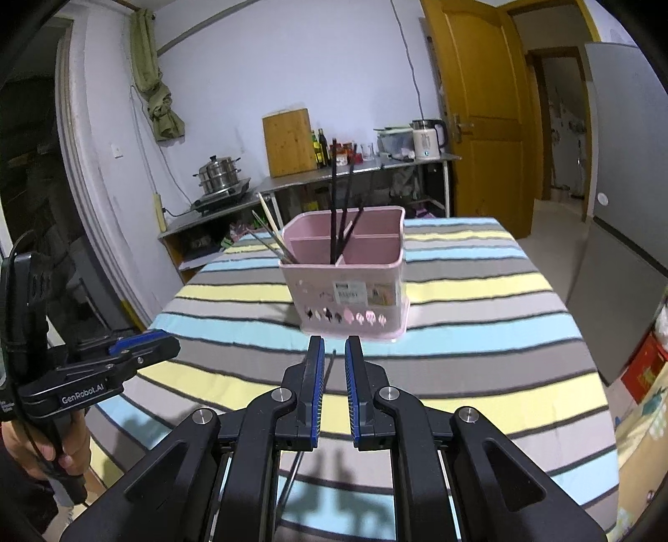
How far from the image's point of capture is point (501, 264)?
14.57 inches

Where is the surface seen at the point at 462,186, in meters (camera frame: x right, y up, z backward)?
(0.843, 0.602, -1.428)

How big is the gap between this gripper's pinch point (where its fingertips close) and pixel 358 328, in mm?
193

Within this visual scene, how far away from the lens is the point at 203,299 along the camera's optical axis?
477 millimetres

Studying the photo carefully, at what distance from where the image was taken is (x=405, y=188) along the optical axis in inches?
63.75

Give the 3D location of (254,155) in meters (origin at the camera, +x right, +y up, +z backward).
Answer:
(-0.523, 0.852, -1.550)

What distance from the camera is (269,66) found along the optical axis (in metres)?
1.229

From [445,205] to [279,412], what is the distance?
1.603 metres

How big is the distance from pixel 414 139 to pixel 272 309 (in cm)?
131.9

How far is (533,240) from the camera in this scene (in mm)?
1630

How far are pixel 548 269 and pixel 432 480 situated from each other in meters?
1.959

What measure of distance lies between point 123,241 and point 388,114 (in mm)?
1791

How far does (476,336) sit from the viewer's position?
0.894 feet

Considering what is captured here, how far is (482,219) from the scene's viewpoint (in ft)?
1.888

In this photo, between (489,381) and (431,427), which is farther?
(489,381)

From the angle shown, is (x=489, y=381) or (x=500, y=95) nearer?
(x=489, y=381)

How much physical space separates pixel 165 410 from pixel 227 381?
0.346 ft

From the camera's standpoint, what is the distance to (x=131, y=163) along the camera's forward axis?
3.361ft

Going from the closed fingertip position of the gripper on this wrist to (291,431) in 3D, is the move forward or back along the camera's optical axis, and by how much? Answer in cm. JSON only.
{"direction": "back", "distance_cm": 6.3}

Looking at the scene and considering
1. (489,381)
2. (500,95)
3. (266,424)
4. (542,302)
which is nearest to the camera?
(266,424)

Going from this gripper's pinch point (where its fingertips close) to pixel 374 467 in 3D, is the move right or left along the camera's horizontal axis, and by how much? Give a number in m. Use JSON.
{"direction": "right", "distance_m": 0.037}

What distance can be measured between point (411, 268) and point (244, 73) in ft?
5.723

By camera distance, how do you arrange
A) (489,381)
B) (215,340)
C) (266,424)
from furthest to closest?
(215,340)
(489,381)
(266,424)

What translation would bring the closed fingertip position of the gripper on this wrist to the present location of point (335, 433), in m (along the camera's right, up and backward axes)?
(0.002, -0.115, -0.092)

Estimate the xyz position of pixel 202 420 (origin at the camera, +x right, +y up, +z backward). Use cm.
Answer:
(-3.9, -4.3, -6.3)

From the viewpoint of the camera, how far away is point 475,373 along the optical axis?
234mm

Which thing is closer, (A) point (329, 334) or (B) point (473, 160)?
(A) point (329, 334)
